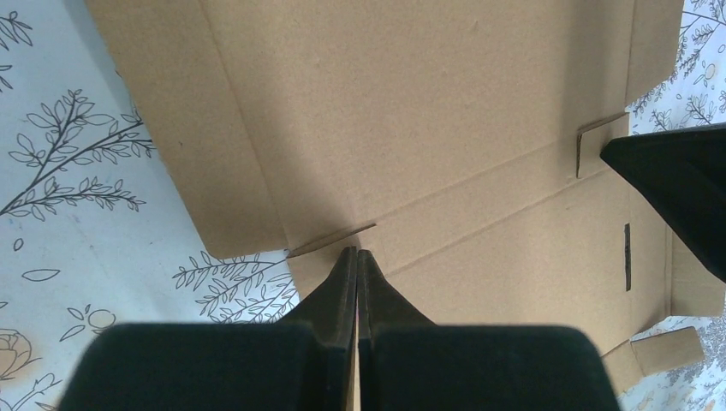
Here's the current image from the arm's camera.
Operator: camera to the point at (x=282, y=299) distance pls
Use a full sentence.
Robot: Judging by eye, the point at (x=282, y=299) is 15.1 centimeters from the camera.
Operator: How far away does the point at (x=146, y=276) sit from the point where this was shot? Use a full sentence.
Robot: Looking through the camera, the point at (x=146, y=276) is about 12.8 centimeters away.
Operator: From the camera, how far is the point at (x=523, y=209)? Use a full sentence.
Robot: In this image, the depth of the point at (x=523, y=209) is roughly 18.6 centimeters.
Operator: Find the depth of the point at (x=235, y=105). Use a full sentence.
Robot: The camera is separated from the point at (x=235, y=105) by 11.8 centimeters.
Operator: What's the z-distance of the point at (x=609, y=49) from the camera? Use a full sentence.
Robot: From the viewpoint of this photo, the point at (x=609, y=49) is 17.8 centimeters away.
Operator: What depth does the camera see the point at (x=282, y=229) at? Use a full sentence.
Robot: From the viewpoint of this photo, the point at (x=282, y=229) is 13.8 centimeters away.
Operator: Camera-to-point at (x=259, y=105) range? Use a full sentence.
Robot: The point at (x=259, y=105) appears at a camera distance of 12.2 centimeters.
